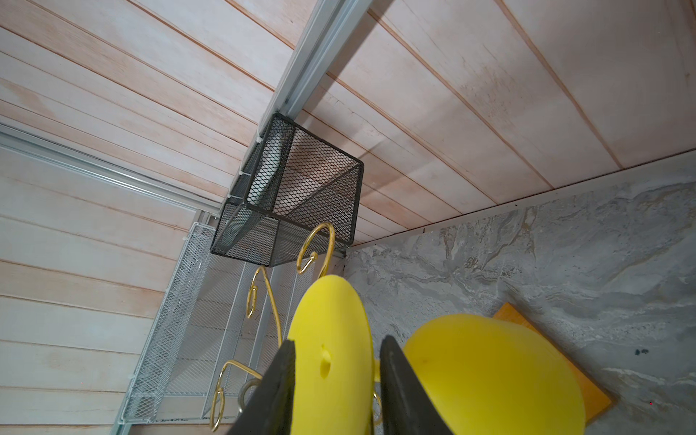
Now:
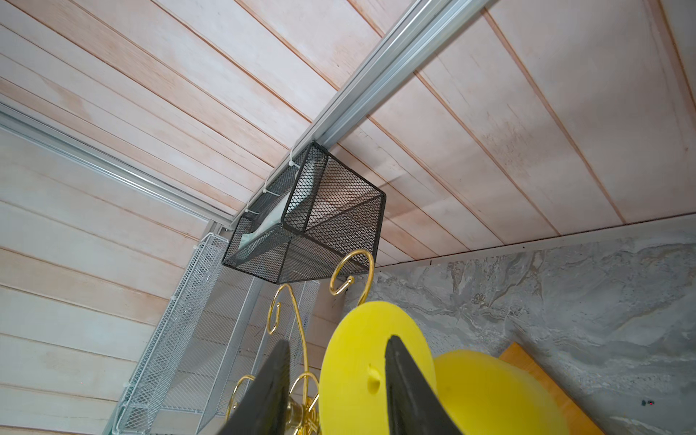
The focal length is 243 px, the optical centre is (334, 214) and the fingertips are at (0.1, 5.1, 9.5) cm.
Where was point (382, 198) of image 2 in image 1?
[359, 167]
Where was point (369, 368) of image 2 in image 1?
[322, 349]
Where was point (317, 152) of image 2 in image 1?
[282, 123]
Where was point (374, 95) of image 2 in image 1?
[329, 48]
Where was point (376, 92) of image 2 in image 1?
[330, 44]
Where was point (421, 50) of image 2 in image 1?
out of view
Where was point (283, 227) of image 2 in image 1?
[247, 208]
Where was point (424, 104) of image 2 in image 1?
[392, 56]
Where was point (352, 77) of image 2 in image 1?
[304, 31]
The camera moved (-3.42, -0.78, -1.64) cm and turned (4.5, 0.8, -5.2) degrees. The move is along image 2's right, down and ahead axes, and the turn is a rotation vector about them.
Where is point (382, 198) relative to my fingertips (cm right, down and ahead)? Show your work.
Same point in image 1: (359, 167)
Lens distortion: small
With the camera's turn undone = (359, 167) rotated by (-4.5, -0.8, 5.2) degrees = (359, 189)
Disparity in x = 359 - 382 = -23 px
Pixels from centre = 359 - 334 = 25 px
Depth = (focal length * move right - pixels from centre * move ahead) / disparity = (243 * (-3.42) - 25 * (-1.64)) / (-23) = (-831.06 - (-41)) / (-23) = -790.06 / (-23) = 34.4 cm
Right of the camera ≈ 6.8 cm
Down from the camera ≈ -2.1 cm
Offset = (right, down, depth) - fingertips = (6.8, -2.1, 34.4) - (0.1, 5.1, 9.5) = (6.7, -7.2, 24.9) cm
Between the fingers? no
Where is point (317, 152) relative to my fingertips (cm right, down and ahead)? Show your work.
Same point in image 1: (282, 123)
Lens distortion: small
With the camera's turn undone = (282, 123) rotated by (-4.5, -0.8, 5.2) degrees = (287, 140)
Disparity in x = 287 - 317 = -30 px
Pixels from centre = 287 - 334 = -47 px
Depth = (focal length * move right - pixels from centre * move ahead) / disparity = (243 * (-3.42) - (-47) * (-1.64)) / (-30) = (-831.06 - 77.08) / (-30) = -908.14 / (-30) = 30.3 cm
Right of the camera ≈ -2.0 cm
Down from the camera ≈ -7.3 cm
Offset = (right, down, depth) - fingertips = (-2.0, -7.3, 30.3) - (0.1, 5.1, 9.5) = (-2.1, -12.4, 20.8) cm
Between the fingers? no
